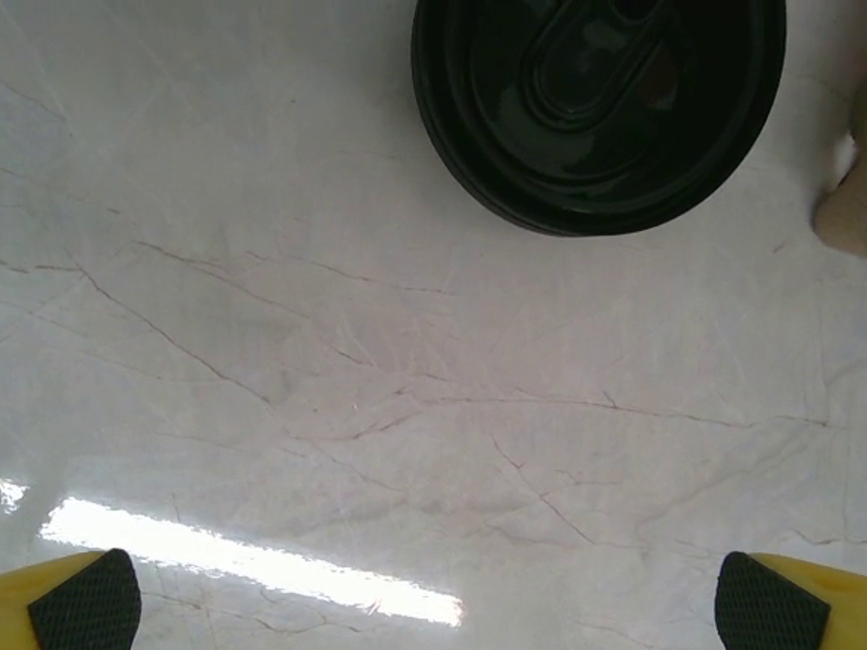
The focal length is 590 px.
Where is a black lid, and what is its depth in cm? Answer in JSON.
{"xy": [586, 116], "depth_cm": 15.7}
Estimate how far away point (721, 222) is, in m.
0.198
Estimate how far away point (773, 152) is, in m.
0.197
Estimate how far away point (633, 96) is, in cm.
15.9
